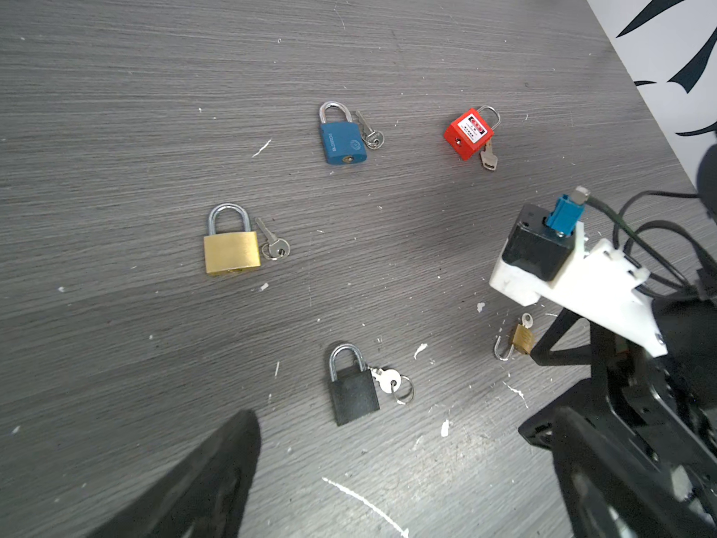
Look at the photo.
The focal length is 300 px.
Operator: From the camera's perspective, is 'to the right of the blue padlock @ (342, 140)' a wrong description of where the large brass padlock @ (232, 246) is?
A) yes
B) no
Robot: A)
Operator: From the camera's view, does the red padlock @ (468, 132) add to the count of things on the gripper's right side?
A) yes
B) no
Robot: A)
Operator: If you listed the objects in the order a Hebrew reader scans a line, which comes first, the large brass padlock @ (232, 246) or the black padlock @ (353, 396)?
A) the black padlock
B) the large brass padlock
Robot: A)
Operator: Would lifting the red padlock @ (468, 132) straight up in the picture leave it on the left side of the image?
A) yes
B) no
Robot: B)
